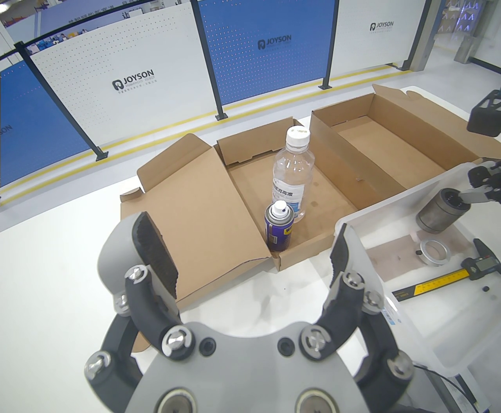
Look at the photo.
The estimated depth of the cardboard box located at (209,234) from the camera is 33 cm.
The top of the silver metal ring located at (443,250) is 2 cm above the work surface.
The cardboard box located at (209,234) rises 9 cm from the work surface.
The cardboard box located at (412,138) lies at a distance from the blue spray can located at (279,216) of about 47 cm.
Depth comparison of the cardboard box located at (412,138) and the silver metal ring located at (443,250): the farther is the cardboard box.
